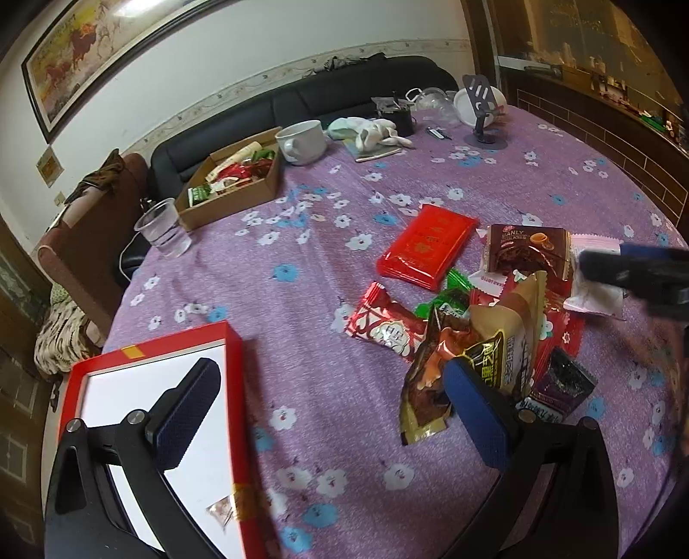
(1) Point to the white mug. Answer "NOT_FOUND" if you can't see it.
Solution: x=301, y=142
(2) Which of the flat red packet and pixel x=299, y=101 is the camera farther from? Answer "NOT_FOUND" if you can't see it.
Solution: pixel x=299, y=101
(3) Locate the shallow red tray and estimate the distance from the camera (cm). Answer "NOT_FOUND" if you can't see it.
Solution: x=234, y=408, 15.5 centimetres
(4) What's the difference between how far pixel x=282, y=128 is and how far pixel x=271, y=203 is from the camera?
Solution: 16.4 centimetres
